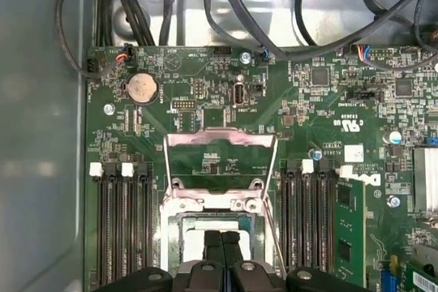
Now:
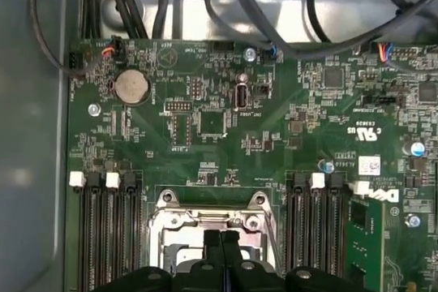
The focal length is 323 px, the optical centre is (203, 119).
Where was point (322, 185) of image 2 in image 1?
[311, 170]
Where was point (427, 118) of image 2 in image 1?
[403, 111]
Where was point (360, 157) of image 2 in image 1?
[345, 146]
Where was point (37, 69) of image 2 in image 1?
[61, 73]
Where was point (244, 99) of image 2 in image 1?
[241, 97]
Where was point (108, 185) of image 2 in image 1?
[123, 174]
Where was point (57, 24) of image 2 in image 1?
[76, 35]
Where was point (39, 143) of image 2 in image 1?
[63, 138]
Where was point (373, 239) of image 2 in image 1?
[357, 215]
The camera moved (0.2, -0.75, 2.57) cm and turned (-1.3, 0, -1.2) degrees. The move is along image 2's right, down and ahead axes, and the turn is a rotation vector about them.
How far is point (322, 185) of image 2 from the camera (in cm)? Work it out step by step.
Match in image 1: (311, 170)
Lens distortion: small
Corrected for the turn = (311, 170) rotated by (1.3, 0, 1.2) degrees = (310, 165)
Shift in y = 165 - 185 = -20 px
Pixels from centre = 165 - 119 = 46 px
Depth = (focal length · move down - pixels from centre · move ahead) / shift = (323 · (-0.75) - 46 · 2.57) / (-20) = (-242.25 - 118.22) / (-20) = -360.47 / (-20) = 18.0 cm
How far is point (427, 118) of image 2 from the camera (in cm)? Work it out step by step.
Match in image 1: (403, 111)
Lens distortion: small
Corrected for the turn = (403, 111) rotated by (1.3, 0, 1.2) degrees = (403, 108)
Shift in x = 403 - 427 = -24 px
Pixels from centre = 403 - 203 = 200 px
Depth = (focal length · move right - pixels from centre · move ahead) / shift = (323 · 0.2 - 200 · 2.57) / (-24) = (64.6 - 514) / (-24) = -449.4 / (-24) = 18.7 cm
